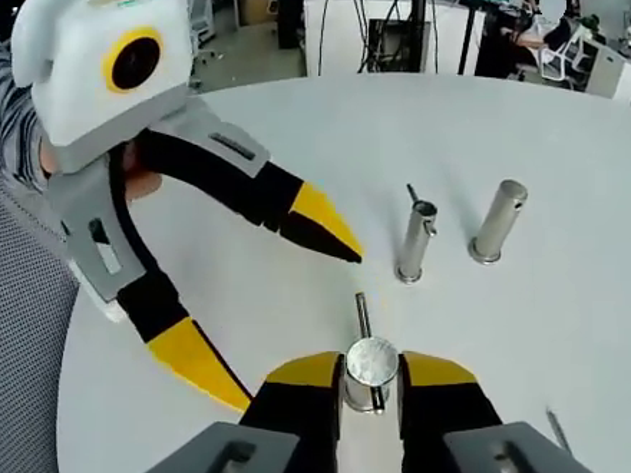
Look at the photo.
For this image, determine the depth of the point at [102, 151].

10.5cm.

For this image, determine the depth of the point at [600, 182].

24.0cm.

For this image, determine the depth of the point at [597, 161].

26.9cm.

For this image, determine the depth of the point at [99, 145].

10.1cm.

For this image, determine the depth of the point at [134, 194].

16.1cm.

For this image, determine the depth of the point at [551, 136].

30.4cm.

